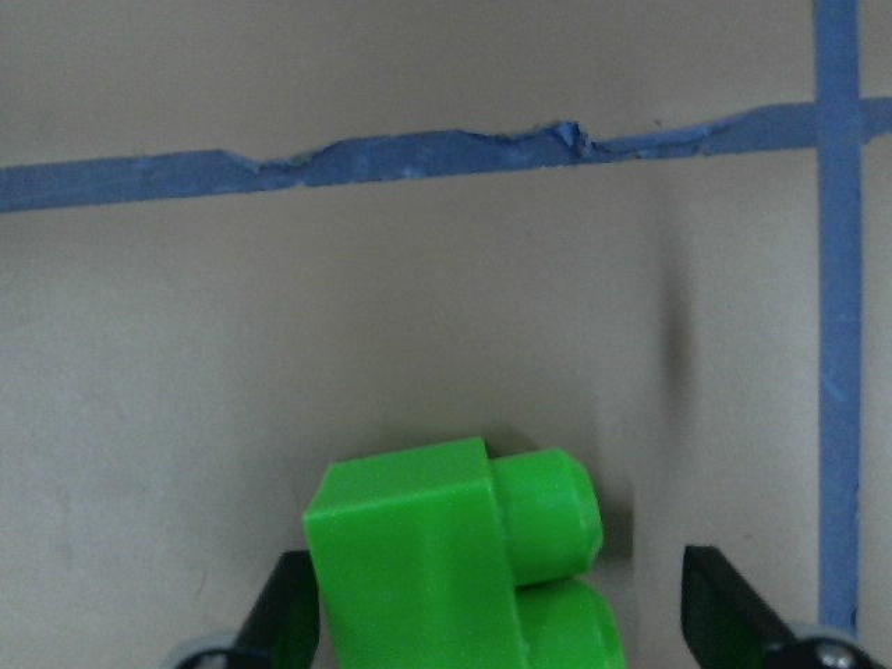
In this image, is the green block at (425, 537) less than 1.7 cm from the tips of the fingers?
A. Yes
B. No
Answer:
B. No
